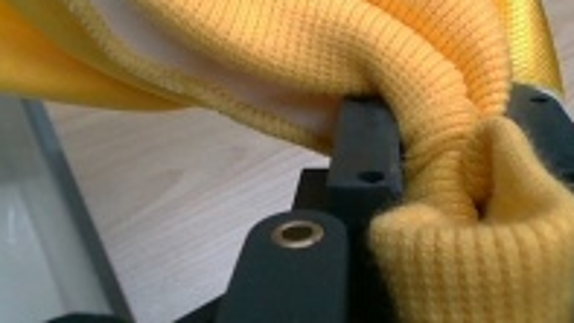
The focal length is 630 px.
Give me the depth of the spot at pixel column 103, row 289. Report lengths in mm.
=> 191 mm
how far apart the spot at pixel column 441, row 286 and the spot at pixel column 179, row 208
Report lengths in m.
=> 0.253 m
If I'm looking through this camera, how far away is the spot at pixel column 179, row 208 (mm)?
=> 311 mm
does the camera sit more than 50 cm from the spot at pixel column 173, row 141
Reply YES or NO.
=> NO
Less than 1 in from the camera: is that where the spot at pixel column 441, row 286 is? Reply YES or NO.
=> NO
